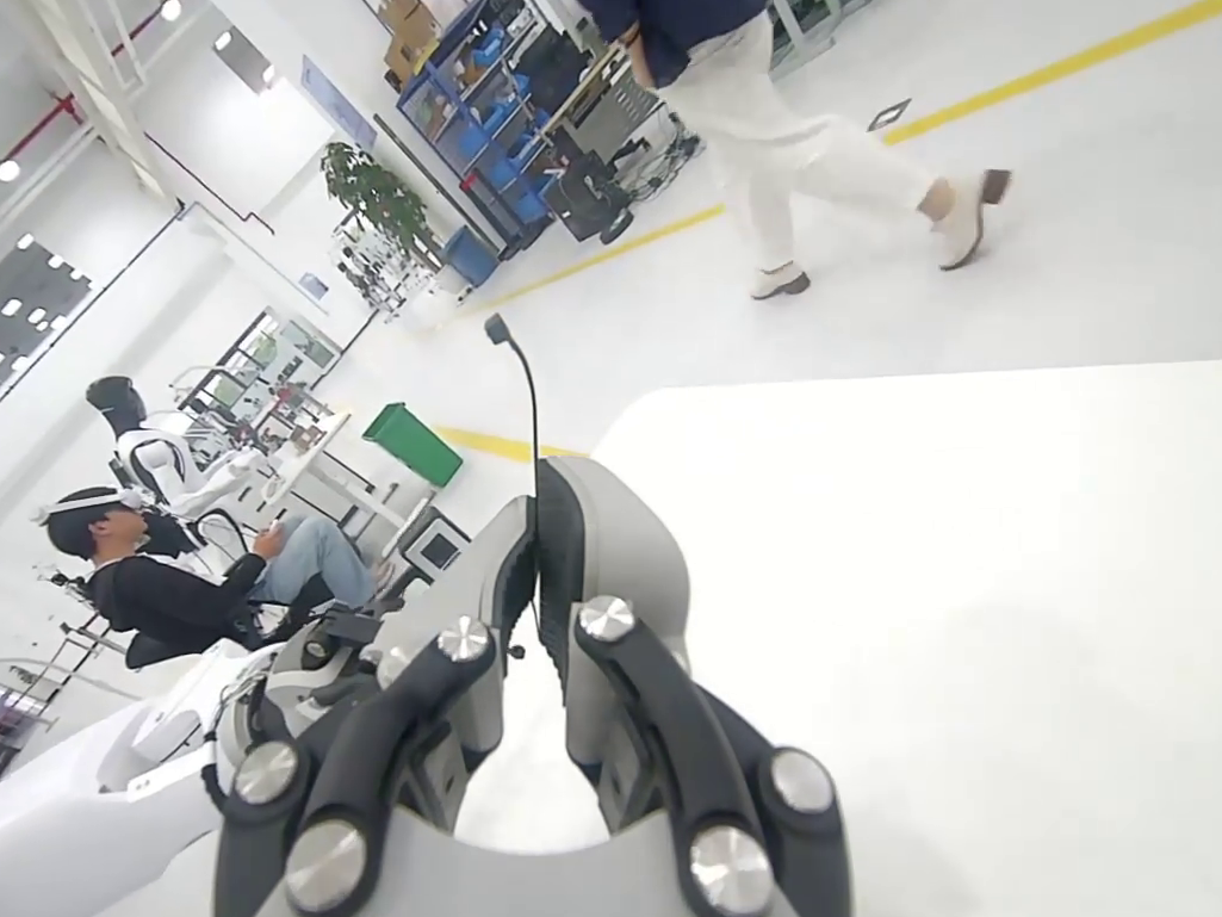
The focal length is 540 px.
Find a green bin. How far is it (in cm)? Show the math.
Position in the image: (395, 428)
Edge pixels: (378, 416), (449, 477)
Span in pixels = √((449 - 378)² + (477 - 416)²) = 94 px
Actual span ≈ 47.4 cm
Distance from the camera = focal length · actual span / span in pixels = 540 · 47.4 / 94 = 272.3 cm
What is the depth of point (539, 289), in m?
3.93
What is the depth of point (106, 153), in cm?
551.2
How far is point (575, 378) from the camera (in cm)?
255.2
